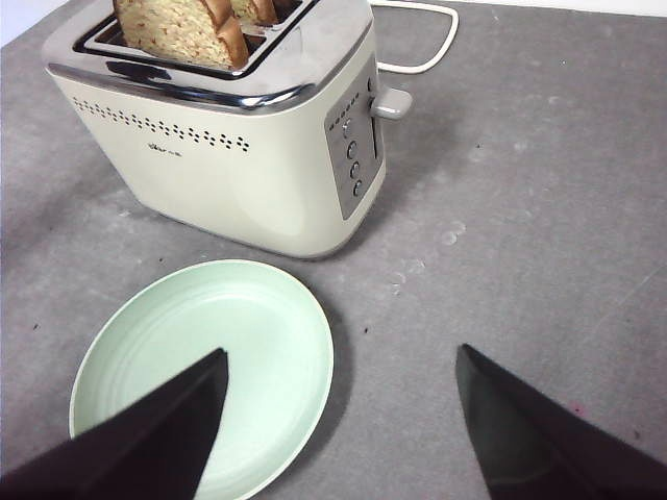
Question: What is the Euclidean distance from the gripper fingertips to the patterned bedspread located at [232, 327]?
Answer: There isn't a patterned bedspread in this view.

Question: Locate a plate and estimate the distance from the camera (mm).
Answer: [255, 359], 376 mm

